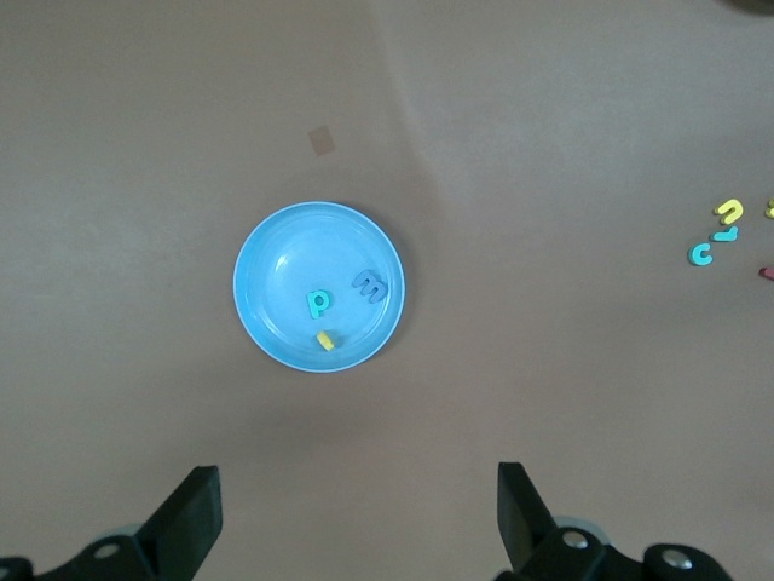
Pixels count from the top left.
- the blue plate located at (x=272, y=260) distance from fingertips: 0.422 meters.
